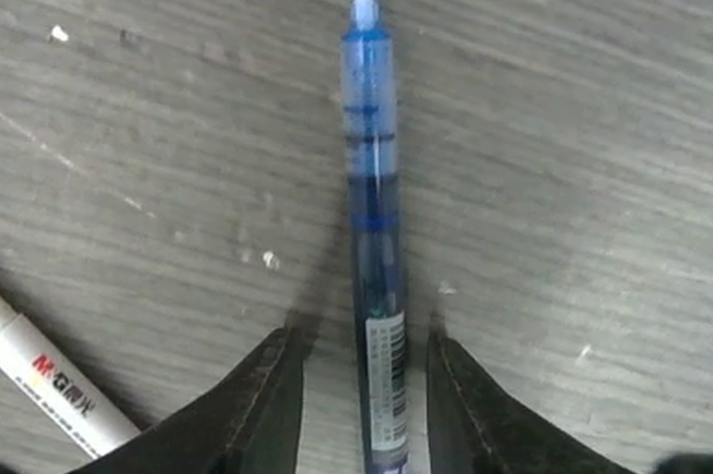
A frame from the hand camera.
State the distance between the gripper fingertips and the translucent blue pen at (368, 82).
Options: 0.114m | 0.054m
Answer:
0.054m
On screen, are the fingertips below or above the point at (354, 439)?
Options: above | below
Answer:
above
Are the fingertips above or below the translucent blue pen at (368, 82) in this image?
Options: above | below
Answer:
below
